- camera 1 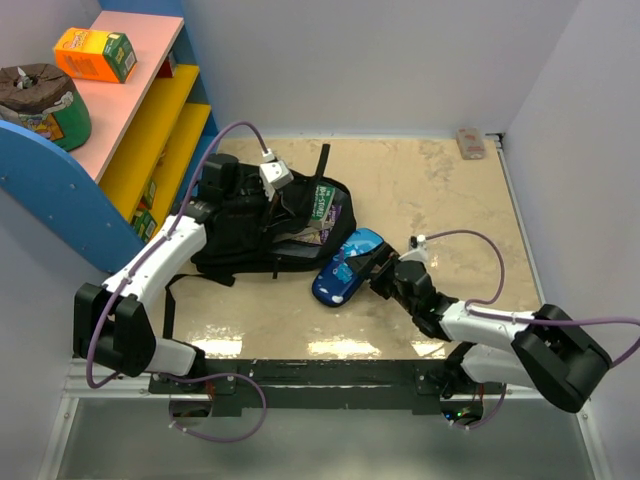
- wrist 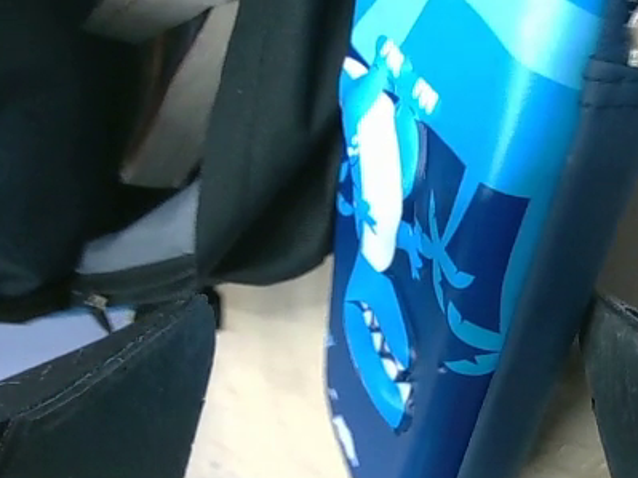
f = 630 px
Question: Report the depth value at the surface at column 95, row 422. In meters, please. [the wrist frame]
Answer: Approximately 0.097 m

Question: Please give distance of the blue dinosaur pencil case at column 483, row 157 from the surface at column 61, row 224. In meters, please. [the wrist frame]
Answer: Approximately 0.262 m

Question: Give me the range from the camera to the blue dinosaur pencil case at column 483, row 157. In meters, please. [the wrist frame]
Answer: Approximately 0.117 m

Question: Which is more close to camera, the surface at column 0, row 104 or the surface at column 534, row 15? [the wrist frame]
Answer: The surface at column 534, row 15

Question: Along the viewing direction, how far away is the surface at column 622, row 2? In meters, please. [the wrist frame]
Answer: Approximately 0.094 m

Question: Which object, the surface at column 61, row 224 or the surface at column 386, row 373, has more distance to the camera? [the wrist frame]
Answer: The surface at column 61, row 224

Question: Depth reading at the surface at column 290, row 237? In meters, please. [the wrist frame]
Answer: Approximately 0.243 m

